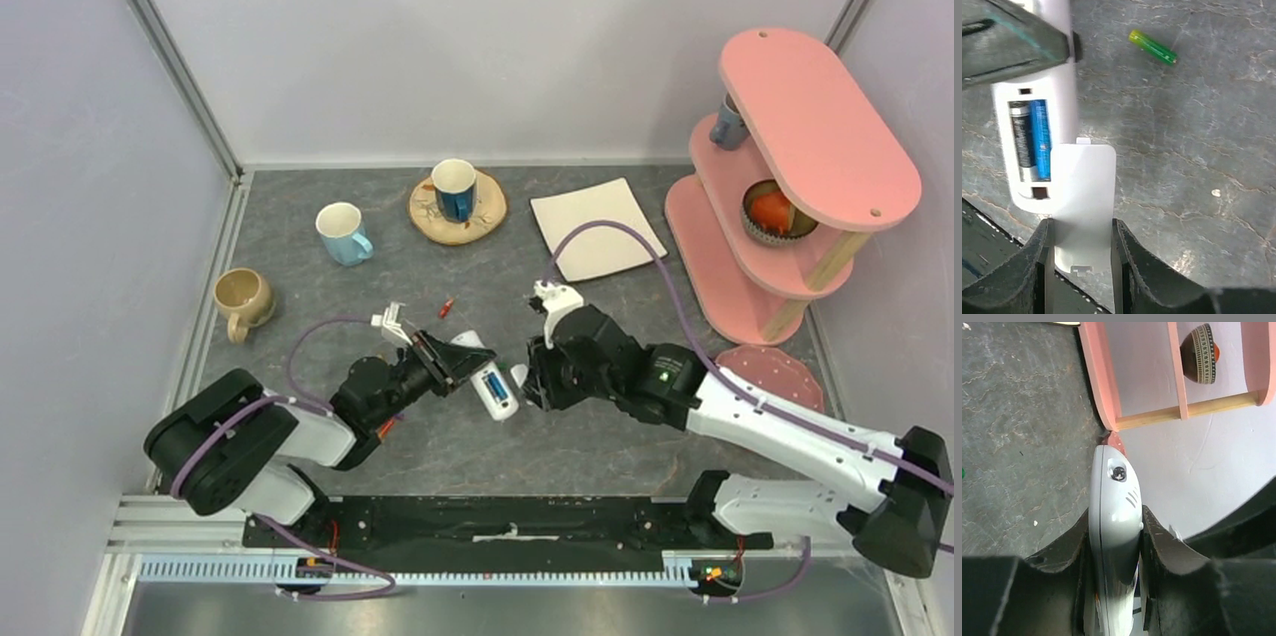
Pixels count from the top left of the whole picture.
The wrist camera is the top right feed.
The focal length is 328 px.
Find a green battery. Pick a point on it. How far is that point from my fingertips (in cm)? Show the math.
Where the fingertips would meet: at (1083, 227), depth ~ 14.9 cm
Green battery: at (1152, 46), depth ~ 26.3 cm
Ahead = object depth - fingertip depth = 26.3 - 14.9 = 11.4 cm
Right of the fingertips ~ 5.4 cm
Down from the fingertips ~ -13.2 cm
Straight-line distance = sqrt(ahead**2 + right**2 + down**2) = sqrt(11.4**2 + 5.4**2 + (-13.2)**2) = 18.3 cm
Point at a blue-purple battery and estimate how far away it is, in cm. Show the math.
Location: (1039, 140)
Opposite edges: (1036, 100), (1046, 180)
Size in the image = sqrt((1046 - 1036)**2 + (180 - 100)**2) = 81 px
Real size ~ 4.2 cm
Depth = focal length * real size / size in the image = 328 * 4.2 / 81 = 17.0 cm
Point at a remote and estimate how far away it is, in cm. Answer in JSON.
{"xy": [1040, 86], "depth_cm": 16.1}
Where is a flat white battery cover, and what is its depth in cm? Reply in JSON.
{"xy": [1084, 174], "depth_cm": 13.7}
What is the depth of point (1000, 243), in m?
0.342
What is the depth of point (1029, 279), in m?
0.083
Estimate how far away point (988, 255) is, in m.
0.348
